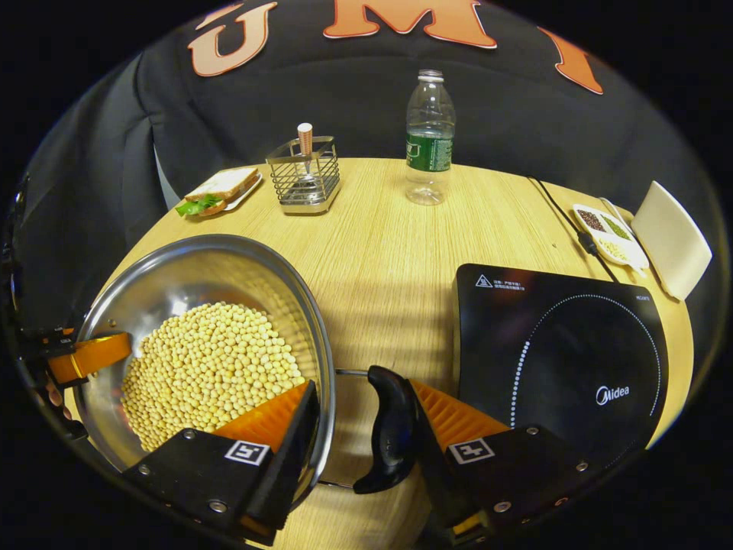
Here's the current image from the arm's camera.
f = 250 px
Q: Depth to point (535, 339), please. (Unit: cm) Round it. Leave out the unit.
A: 13
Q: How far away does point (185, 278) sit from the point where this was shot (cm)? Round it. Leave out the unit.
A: 19
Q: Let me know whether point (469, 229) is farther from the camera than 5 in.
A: yes
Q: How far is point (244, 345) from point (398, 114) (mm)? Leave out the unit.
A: 576
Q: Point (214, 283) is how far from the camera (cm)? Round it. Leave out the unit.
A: 20
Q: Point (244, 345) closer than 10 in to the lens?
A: yes
